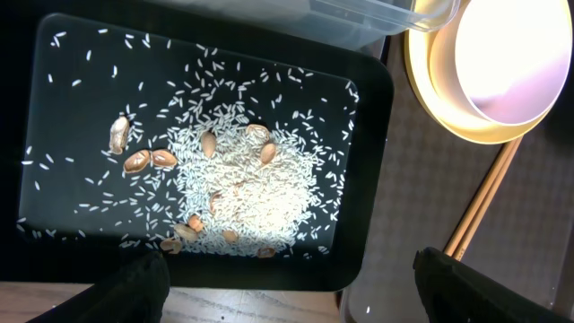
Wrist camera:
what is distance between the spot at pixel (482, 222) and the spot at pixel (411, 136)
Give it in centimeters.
13.0 cm
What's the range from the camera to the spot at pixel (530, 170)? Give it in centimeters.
31.7 cm
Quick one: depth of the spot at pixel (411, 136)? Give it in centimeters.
27.7 cm
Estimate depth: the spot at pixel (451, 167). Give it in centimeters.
29.2 cm
